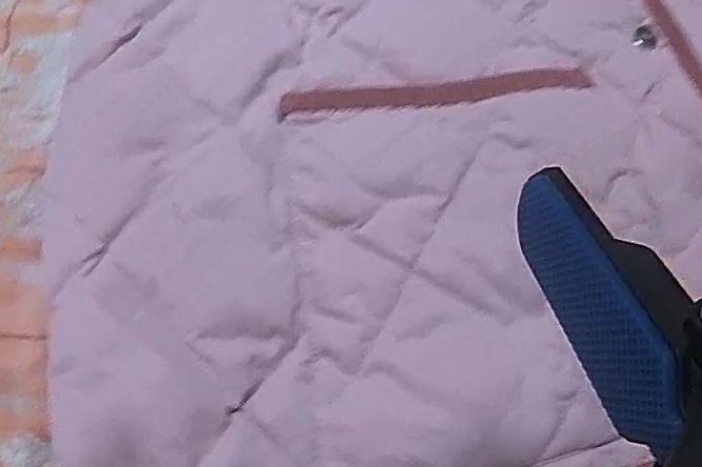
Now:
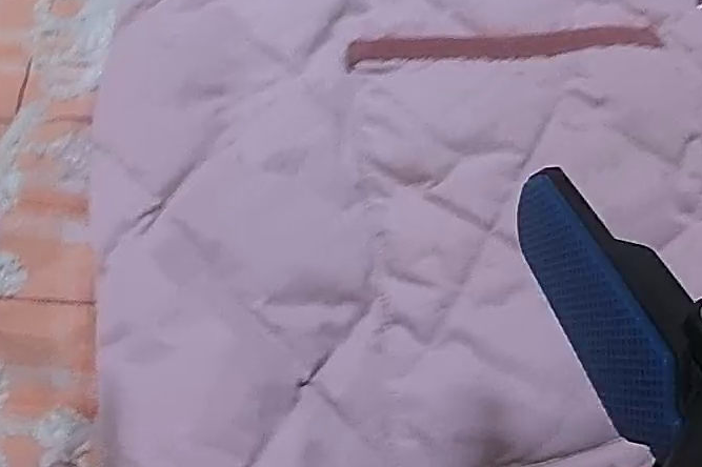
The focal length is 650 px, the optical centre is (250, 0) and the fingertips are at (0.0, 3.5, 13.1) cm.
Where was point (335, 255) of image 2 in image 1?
[263, 293]
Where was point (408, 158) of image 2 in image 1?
[334, 203]
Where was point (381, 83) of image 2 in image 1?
[309, 133]
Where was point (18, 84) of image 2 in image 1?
out of view
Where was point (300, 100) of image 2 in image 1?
[233, 151]
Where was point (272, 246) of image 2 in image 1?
[204, 285]
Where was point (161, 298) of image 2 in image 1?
[103, 333]
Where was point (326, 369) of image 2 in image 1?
[255, 398]
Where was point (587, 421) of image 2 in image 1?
[512, 445]
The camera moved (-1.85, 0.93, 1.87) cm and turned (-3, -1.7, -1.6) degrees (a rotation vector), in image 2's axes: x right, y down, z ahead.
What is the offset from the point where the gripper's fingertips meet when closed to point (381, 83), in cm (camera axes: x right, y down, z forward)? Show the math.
Match in image 1: (309, 133)
Lens distortion: small
Corrected for the turn = (309, 133) rotated by (3, 1.7, 1.6) degrees = (325, 100)
Disparity in x = 325 - 381 = -56 px
Pixels from centre = 325 - 250 = 75 px
Depth = (focal length · move right - pixels from centre · move ahead) / disparity = (650 · (-1.85) - 75 · 1.87) / (-56) = (-1202.5 - 140.25) / (-56) = -1342.75 / (-56) = 24.0 cm
Right of the camera = (x - centre x) · depth / focal length = (381 - 250) · 24.0 / 650 = 4.8 cm
Down from the camera = (y - centre y) · depth / focal length = (83 - 0) · 24.0 / 650 = 3.1 cm
From the fingertips = (right, down, depth) - fingertips = (4.8, 3.1, 24.0) - (0.0, 3.5, 13.1) = (4.8, -0.4, 10.9) cm
Between the fingers? no
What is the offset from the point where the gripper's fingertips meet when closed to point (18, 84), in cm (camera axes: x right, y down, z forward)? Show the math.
Match in image 1: out of view, so can't triangulate
Depth by eye ≈ 26.3 cm
Right of the camera ≈ -9.9 cm
Down from the camera ≈ 3.6 cm
From the fingertips = (right, down, depth) - fingertips = (-9.9, 3.6, 26.3) - (0.0, 3.5, 13.1) = (-9.9, 0.1, 13.2) cm
Between the fingers? no
